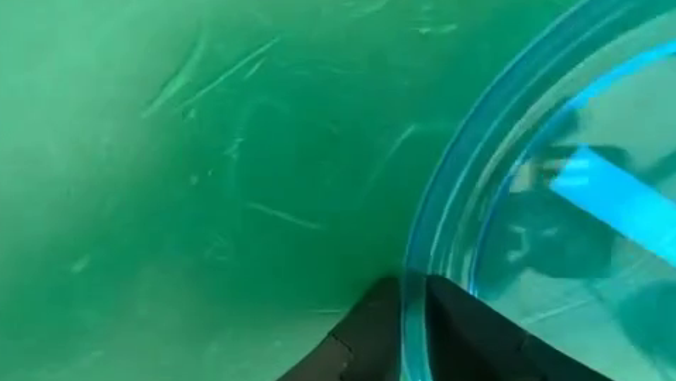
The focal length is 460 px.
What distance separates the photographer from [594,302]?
108 mm

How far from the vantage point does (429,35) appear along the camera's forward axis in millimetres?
93

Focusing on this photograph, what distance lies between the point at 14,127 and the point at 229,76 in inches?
1.46

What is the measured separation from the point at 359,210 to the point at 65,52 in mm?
60

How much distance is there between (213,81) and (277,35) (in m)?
0.014

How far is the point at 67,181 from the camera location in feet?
0.281

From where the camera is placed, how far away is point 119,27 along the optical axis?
0.270 ft

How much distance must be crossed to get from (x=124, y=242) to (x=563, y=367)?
0.079 metres

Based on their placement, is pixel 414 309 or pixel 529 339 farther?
pixel 414 309

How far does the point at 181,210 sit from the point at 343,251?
0.112 ft

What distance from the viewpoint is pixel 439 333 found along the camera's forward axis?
0.277ft

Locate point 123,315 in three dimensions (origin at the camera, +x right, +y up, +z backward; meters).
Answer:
(-0.043, -0.025, -0.093)

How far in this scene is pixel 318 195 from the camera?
0.313 feet

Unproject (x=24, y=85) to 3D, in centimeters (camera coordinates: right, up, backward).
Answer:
(-5.3, 1.8, -8.1)

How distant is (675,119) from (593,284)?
0.042 m

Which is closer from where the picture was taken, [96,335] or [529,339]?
[529,339]

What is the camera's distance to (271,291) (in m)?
0.098

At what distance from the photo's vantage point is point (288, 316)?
0.329 feet

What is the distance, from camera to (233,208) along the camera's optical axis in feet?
0.304

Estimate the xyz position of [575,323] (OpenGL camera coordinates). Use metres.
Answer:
(0.059, -0.033, -0.109)
